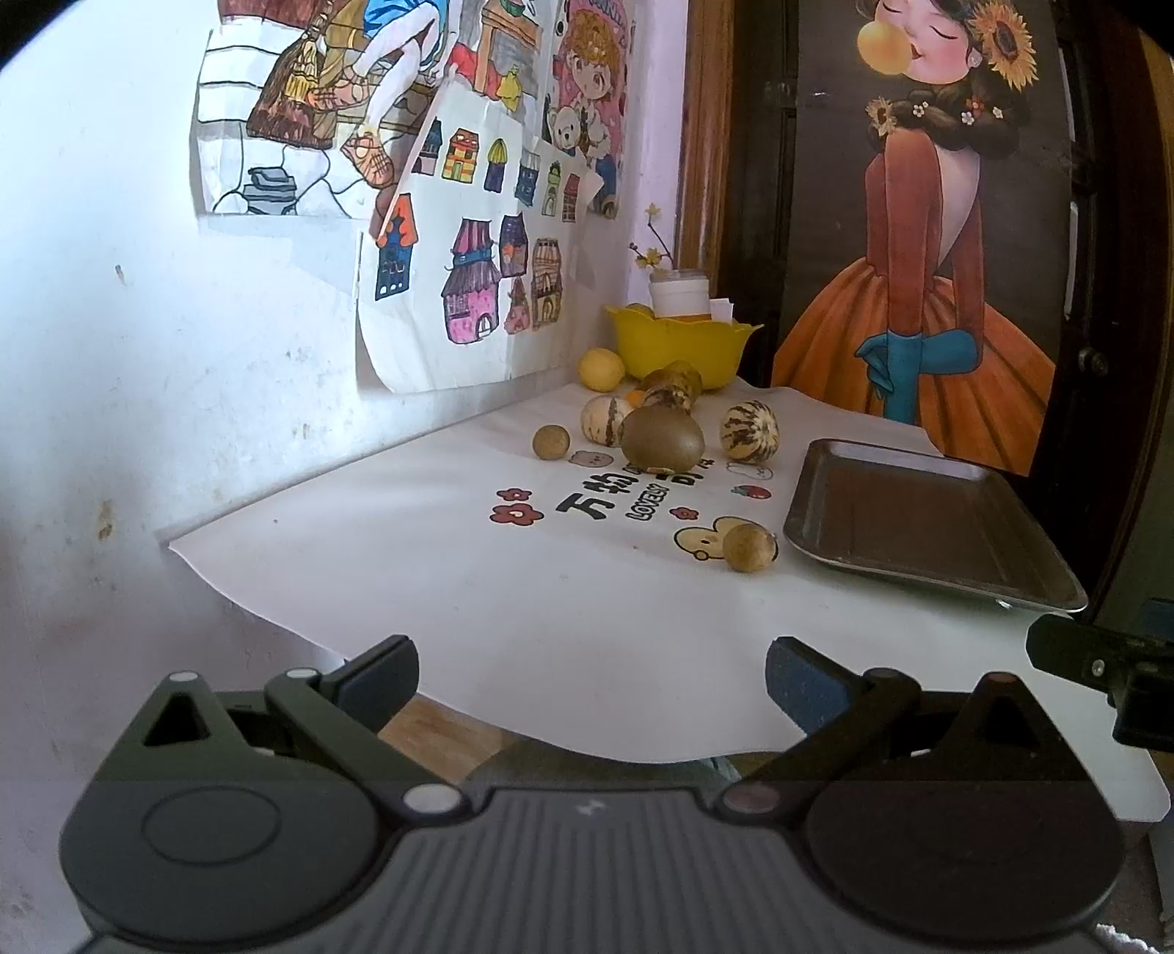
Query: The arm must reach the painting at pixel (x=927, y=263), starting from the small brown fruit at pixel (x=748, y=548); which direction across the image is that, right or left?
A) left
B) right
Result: B)
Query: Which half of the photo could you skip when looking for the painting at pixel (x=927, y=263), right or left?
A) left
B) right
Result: A)
